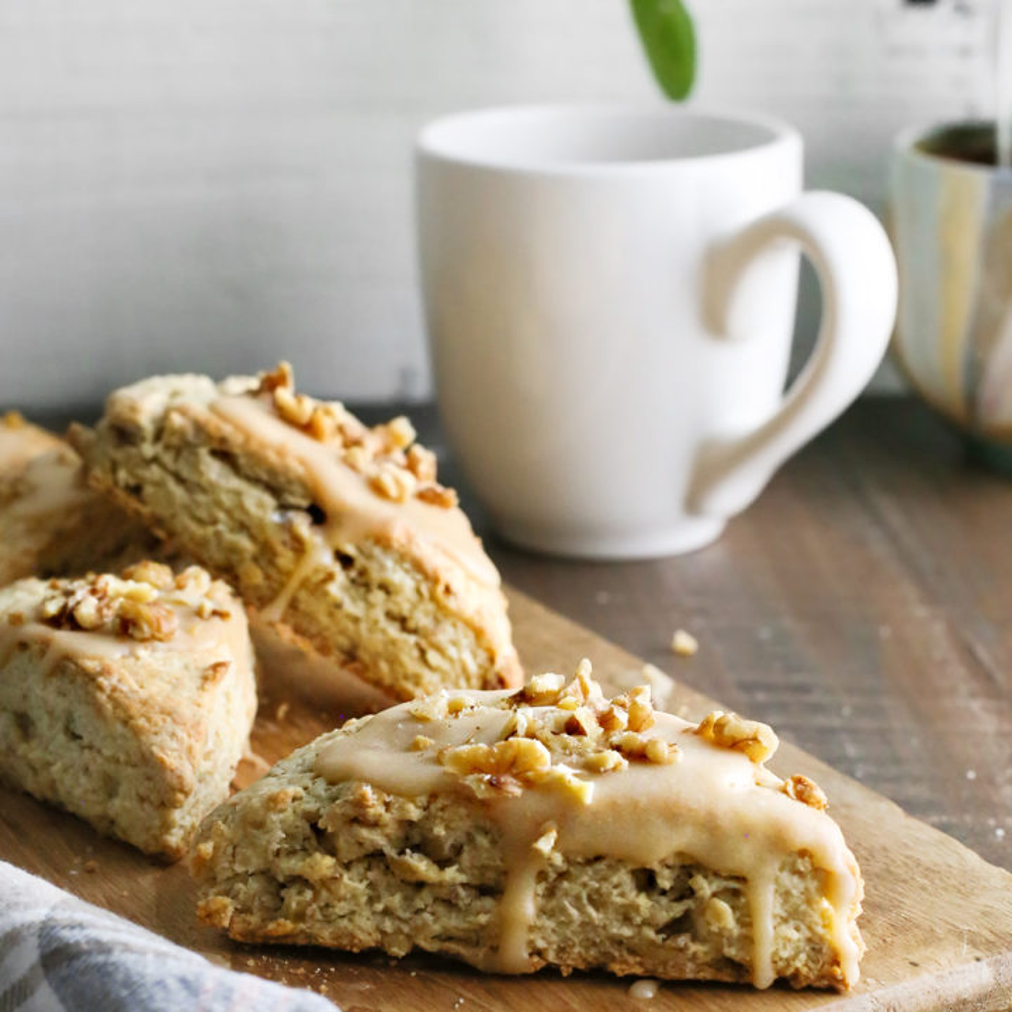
**How far does the mug rim at (536, 165) lie from the point of view of this shot?**
Approx. 22.3 in

**If you measured straight from the scone at (540, 842) to the mug rim at (536, 165) with a ruler, what would you get?**
Approx. 7.7 in

**The white ceramic mug at (636, 316) is further than the scone at (540, 842) by how much?**
Approx. 6.0 in

**Compare the depth of the spot at (158, 680) and the spot at (567, 314); which is closer to the camera?**
The spot at (158, 680)

